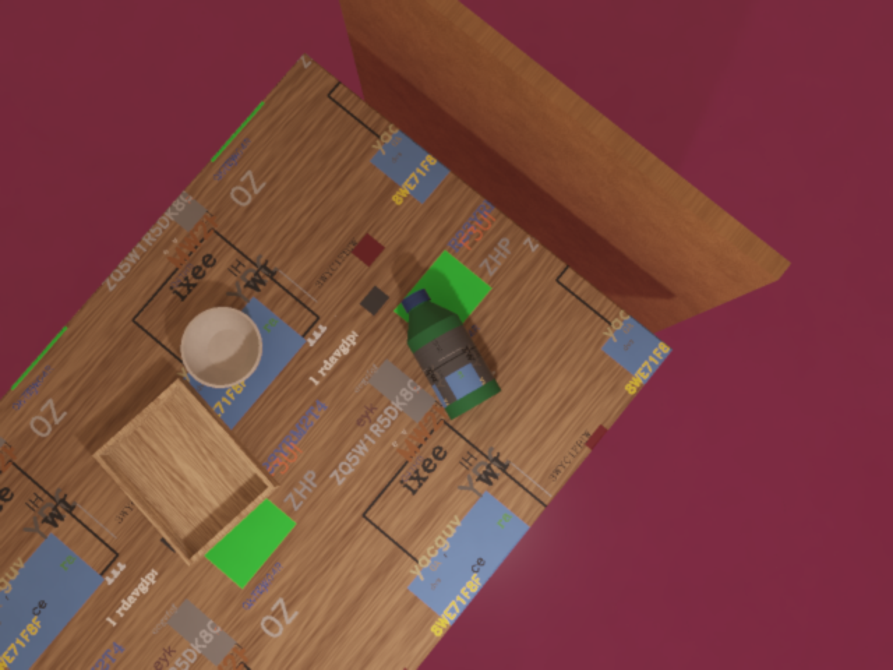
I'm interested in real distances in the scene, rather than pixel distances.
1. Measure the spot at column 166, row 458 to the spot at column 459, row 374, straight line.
334 mm.
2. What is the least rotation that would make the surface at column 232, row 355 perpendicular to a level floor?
90 deg.
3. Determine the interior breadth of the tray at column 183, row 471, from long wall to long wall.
110 mm.
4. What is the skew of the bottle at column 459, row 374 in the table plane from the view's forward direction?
30 deg.
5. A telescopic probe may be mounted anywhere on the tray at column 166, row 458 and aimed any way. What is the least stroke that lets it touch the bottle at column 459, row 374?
195 mm.
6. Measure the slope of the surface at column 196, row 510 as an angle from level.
0 deg.
